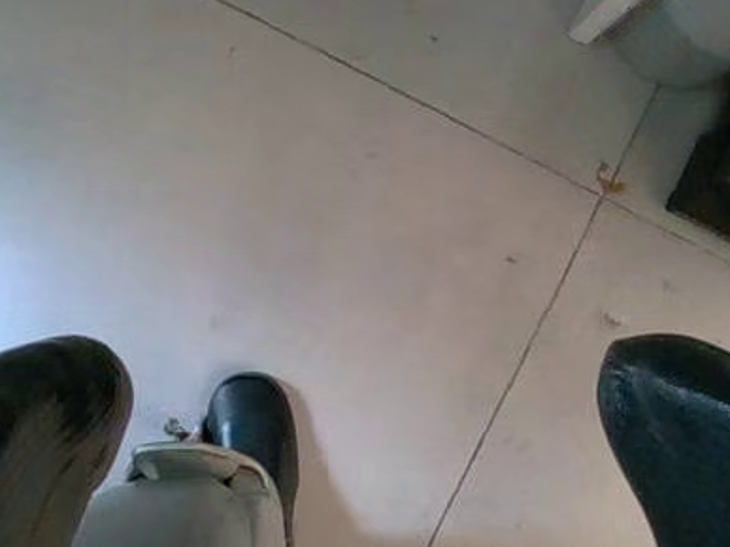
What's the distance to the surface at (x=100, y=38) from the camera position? Around 61 centimeters.
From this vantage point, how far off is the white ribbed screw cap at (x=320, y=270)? I can't see the white ribbed screw cap here.
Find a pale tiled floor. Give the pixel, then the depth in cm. (x=289, y=131), 62 centimeters
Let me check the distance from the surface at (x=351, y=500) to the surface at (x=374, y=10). Around 41 centimeters.
